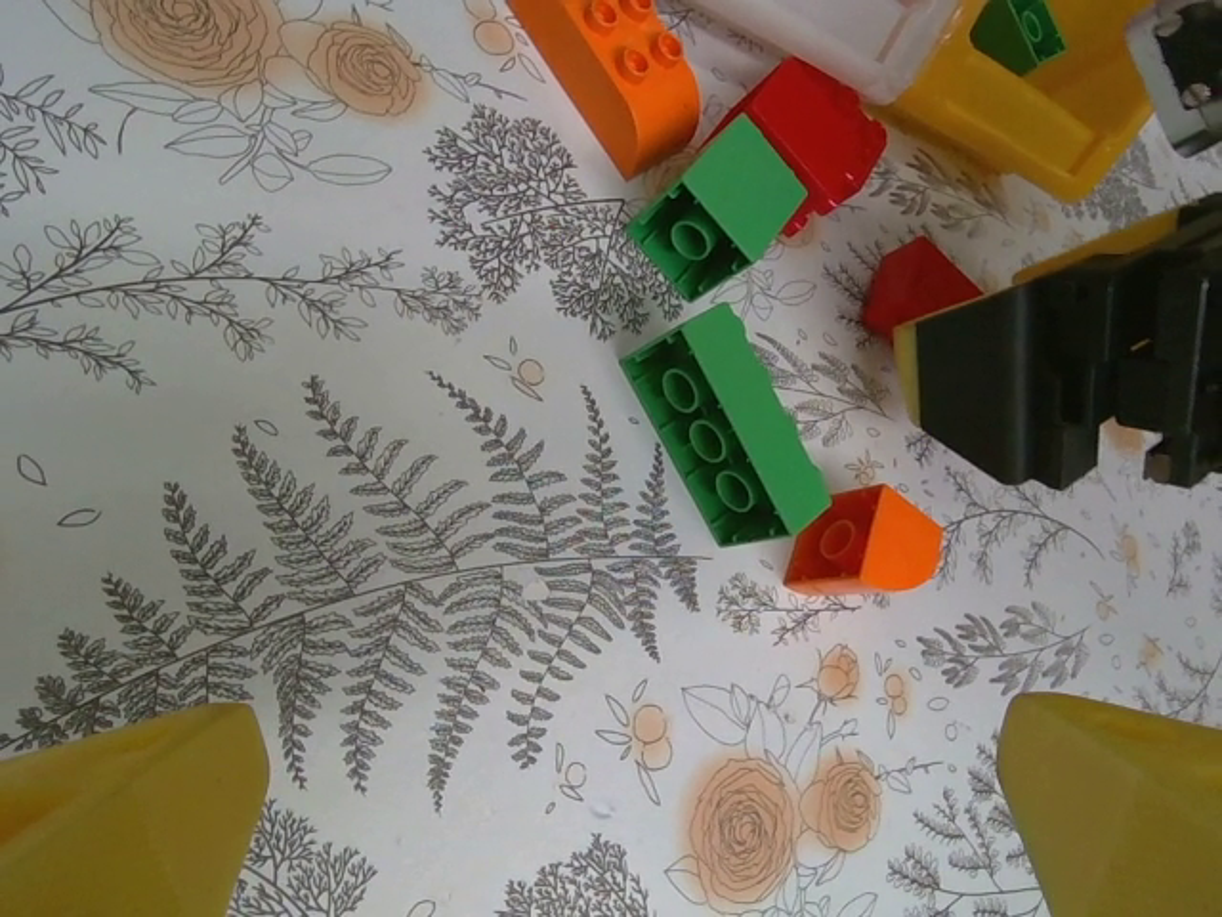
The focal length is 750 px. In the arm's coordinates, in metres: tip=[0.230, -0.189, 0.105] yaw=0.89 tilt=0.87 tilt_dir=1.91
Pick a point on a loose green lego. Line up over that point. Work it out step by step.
Loose green lego: pixel (722, 440)
Where the gripper would land: (416, 700)
Error right in the picture ≈ 0.071 m
Error up in the picture ≈ 0.065 m
Picture right, in the arm's axes = (cos(yaw), sin(yaw)) = (cos(0.89), sin(0.89)) = (0.629, 0.777)
Picture up, in the arm's axes = (-sin(yaw), cos(yaw)) = (-0.777, 0.629)
Move = error right × picture right + error up × picture up = 0.071 × (0.629, 0.777) + 0.065 × (-0.777, 0.629) = (-0.006, 0.096) m
Goal = tip + move = (0.230, -0.189) + (-0.006, 0.096) = (0.224, -0.093) m
Length of the move = √((-0.006)² + 0.096²) = 0.096 m
Lined up to begin with (within 0.02 m)? 0.096 ≥ 0.02, so no
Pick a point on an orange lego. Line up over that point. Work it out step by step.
Orange lego: pixel (863, 543)
Where the gripper would land: (416, 700)
Error right in the picture ≈ 0.117 m
Error up in the picture ≈ 0.040 m
Picture right, in the arm's axes = (cos(yaw), sin(yaw)) = (cos(0.89), sin(0.89)) = (0.629, 0.777)
Picture up, in the arm's axes = (-sin(yaw), cos(yaw)) = (-0.777, 0.629)
Move = error right × picture right + error up × picture up = 0.117 × (0.629, 0.777) + 0.040 × (-0.777, 0.629) = (0.043, 0.116) m
Goal = tip + move = (0.230, -0.189) + (0.043, 0.116) = (0.273, -0.073) m
Length of the move = √(0.043² + 0.116²) = 0.124 m
Lined up to begin with (within 0.02 m)? 0.124 ≥ 0.02, so no
